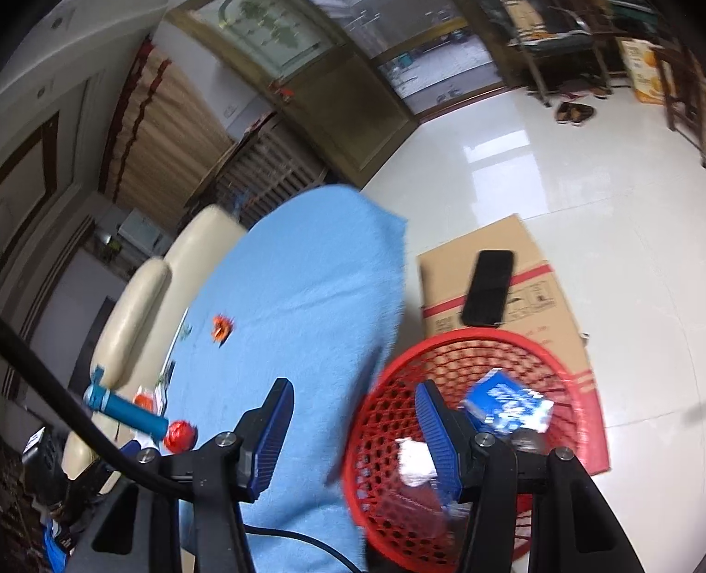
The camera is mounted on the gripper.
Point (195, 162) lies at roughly 2.89 meters from the camera.
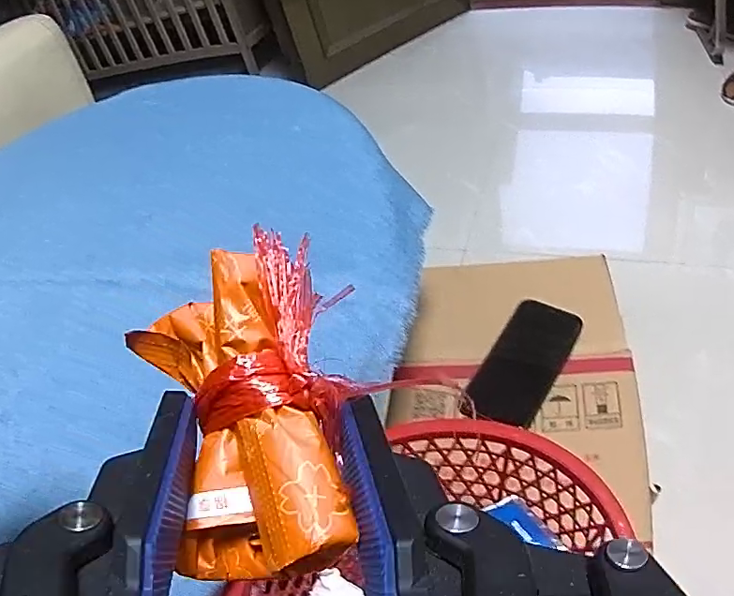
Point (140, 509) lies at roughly 0.08 meters from the camera.
